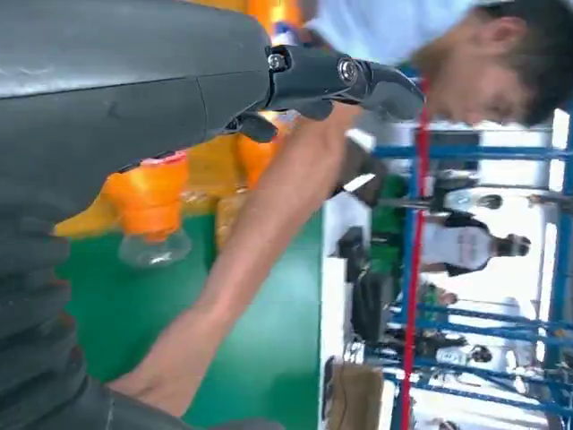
camera to the spot at (x=143, y=243) distance pls
a: 0.19 m
b: 0.39 m
c: 1.62 m
d: 0.80 m
b

camera to the spot at (x=384, y=243) distance pls
a: 4.60 m
b: 9.15 m
c: 2.32 m
c

Is distance camera to the spot at (x=381, y=264) smaller than 1.6 m?
a: No
b: Yes
a

I want to know how far the spot at (x=81, y=318) is from the spot at (x=384, y=243).
a: 8.63 m
b: 3.37 m
c: 5.40 m
d: 2.11 m
d

